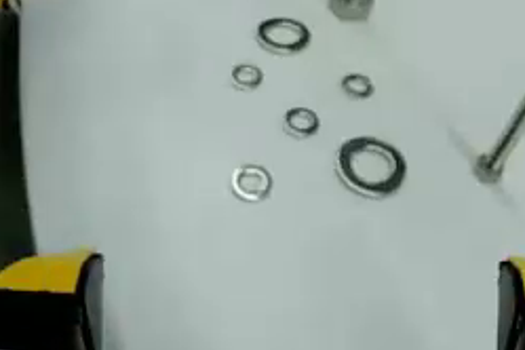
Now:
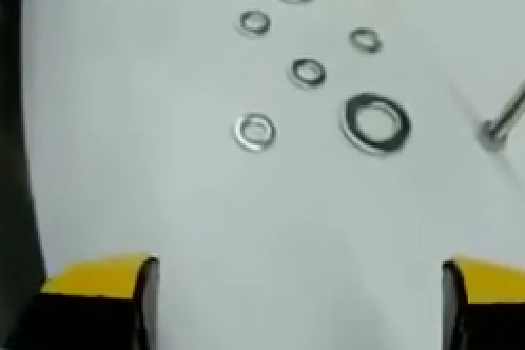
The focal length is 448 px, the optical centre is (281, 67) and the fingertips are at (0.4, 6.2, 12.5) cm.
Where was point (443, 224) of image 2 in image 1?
[444, 259]
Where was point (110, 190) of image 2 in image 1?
[112, 243]
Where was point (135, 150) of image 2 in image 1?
[135, 204]
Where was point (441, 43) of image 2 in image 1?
[432, 81]
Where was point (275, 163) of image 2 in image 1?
[272, 213]
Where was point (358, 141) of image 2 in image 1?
[354, 185]
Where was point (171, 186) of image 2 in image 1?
[172, 238]
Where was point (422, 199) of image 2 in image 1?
[422, 236]
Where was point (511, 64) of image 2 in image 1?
[502, 95]
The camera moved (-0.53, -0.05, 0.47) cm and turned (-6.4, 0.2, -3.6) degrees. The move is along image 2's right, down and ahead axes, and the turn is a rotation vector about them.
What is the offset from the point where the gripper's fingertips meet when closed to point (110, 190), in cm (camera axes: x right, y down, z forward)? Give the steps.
Same point in image 1: (112, 243)
Lens distortion: too large to triangulate
Depth by eye: about 17.3 cm
Right of the camera: about -7.1 cm
Down from the camera: about 5.1 cm
From the fingertips = (right, down, depth) - fingertips = (-7.1, 5.1, 17.3) - (0.4, 6.2, 12.5) = (-7.5, -1.1, 4.8) cm
Between the fingers? no
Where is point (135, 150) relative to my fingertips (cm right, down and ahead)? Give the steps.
Same point in image 1: (135, 204)
Lens distortion: too large to triangulate
Depth by eye: about 18.8 cm
Right of the camera: about -6.4 cm
Down from the camera: about 3.7 cm
From the fingertips = (right, down, depth) - fingertips = (-6.4, 3.7, 18.8) - (0.4, 6.2, 12.5) = (-6.8, -2.5, 6.3) cm
Between the fingers? no
